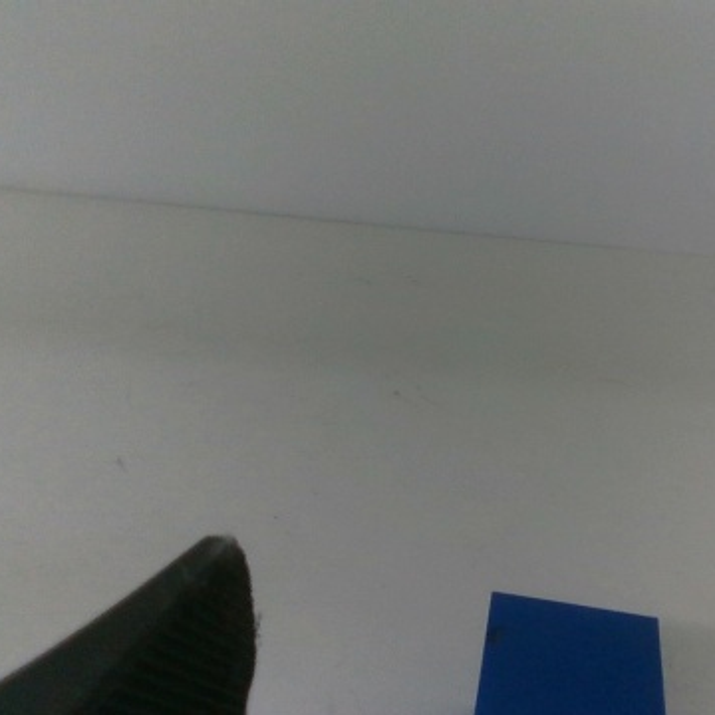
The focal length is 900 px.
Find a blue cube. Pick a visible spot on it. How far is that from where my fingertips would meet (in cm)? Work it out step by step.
Where the fingertips would meet: pixel (531, 595), depth ≈ 11.9 cm
Blue cube: pixel (571, 652), depth ≈ 25.3 cm
Forward = object depth - fingertip depth = 25.3 - 11.9 = 13.4 cm
Right of the fingertips ≈ 1.9 cm
Down from the fingertips ≈ 5.2 cm
Straight-line distance = √(forward² + right² + down²) = √(13.4² + 1.9² + 5.2²) = 14.5 cm
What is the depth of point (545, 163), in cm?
62.9
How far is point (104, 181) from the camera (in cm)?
63.6
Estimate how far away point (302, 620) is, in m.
0.314
